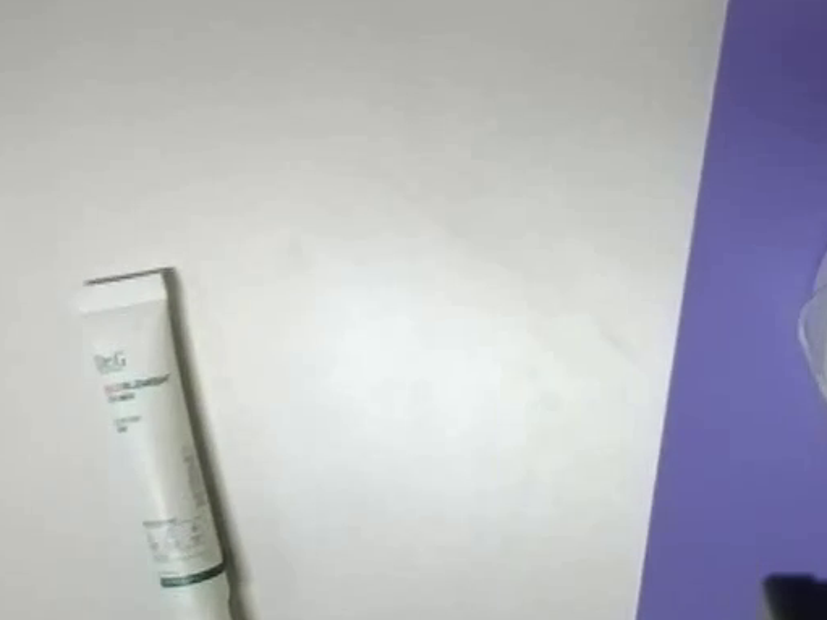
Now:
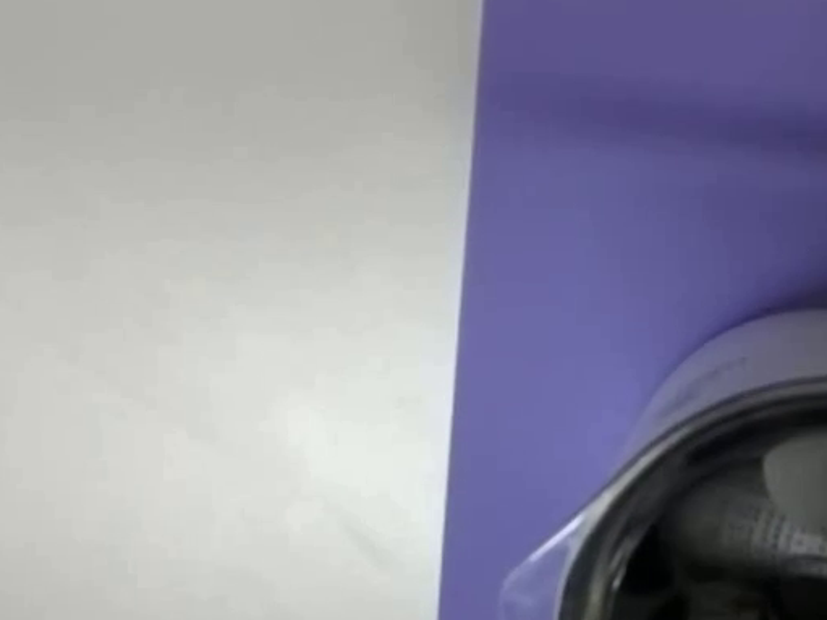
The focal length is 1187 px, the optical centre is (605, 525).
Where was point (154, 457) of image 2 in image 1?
[467, 279]
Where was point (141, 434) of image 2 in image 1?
[459, 262]
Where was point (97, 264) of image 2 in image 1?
[439, 137]
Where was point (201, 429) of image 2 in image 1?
[504, 259]
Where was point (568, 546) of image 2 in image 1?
out of view
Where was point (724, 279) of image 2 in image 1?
out of view
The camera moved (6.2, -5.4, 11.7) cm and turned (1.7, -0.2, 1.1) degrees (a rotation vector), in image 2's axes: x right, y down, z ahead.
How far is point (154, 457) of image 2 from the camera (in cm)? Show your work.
Match in image 1: (467, 279)
Lens distortion: small
Corrected for the turn = (467, 279) rotated by (-1.7, 0.2, -1.1) degrees = (468, 318)
Shift in x = 468 − 154 = 314 px
Pixels from centre = 468 − 605 = -137 px
Depth = (focal length × move right − pixels from centre × move ahead) ÷ shift = (1187 × 6.2 − (-137) × 11.7) ÷ 314 = (7359.4 − (-1602.9)) ÷ 314 = 8962.3 ÷ 314 = 28.5 cm
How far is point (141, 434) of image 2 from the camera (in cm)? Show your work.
Match in image 1: (459, 262)
Lens distortion: small
Corrected for the turn = (459, 262) rotated by (-1.7, 0.2, -1.1) degrees = (459, 302)
Shift in x = 459 − 141 = 318 px
Pixels from centre = 459 − 605 = -146 px
Depth = (focal length × move right − pixels from centre × move ahead) ÷ shift = (1187 × 6.2 − (-146) × 11.7) ÷ 318 = (7359.4 − (-1708.2)) ÷ 318 = 9067.6 ÷ 318 = 28.5 cm
